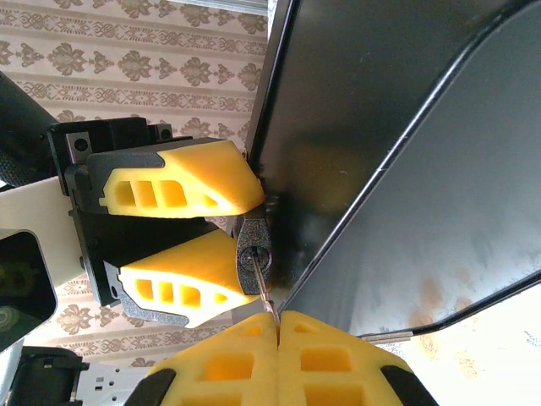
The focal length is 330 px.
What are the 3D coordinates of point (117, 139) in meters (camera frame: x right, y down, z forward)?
(-0.077, -0.031, 0.161)

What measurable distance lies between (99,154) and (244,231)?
0.07 metres

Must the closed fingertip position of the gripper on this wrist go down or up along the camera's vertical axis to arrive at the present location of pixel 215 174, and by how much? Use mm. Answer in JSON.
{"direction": "up", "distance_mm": 46}

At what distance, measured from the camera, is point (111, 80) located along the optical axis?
0.73 meters

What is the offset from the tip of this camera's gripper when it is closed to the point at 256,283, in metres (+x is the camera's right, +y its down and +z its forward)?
(-0.007, -0.006, 0.028)

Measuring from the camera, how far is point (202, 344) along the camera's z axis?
0.238 feet

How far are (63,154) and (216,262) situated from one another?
88mm

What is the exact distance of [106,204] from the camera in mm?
138

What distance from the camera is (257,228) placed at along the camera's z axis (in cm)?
11.7

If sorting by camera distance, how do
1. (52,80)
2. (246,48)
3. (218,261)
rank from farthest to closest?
1. (246,48)
2. (52,80)
3. (218,261)

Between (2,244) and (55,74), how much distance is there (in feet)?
2.40

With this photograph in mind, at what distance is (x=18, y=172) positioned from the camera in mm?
189

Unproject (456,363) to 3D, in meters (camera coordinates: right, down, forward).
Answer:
(0.148, 0.129, 0.263)

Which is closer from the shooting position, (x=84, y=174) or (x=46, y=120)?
(x=84, y=174)

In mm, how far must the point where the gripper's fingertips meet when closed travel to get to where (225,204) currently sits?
46

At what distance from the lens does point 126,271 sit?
0.14 meters

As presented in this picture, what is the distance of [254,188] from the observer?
126mm

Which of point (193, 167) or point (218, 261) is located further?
point (218, 261)

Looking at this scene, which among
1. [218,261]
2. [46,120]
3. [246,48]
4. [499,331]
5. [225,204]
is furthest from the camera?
[246,48]

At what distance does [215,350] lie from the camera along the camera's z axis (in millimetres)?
71

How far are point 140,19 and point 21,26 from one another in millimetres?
234

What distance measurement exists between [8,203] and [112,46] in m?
0.72

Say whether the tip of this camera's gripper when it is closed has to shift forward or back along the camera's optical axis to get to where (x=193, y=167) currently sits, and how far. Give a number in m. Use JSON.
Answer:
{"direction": "forward", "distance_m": 0.026}

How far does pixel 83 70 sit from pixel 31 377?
23.88 inches

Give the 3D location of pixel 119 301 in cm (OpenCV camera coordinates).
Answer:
(-7.9, 5.1, 16.8)

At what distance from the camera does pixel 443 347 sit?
0.28 m
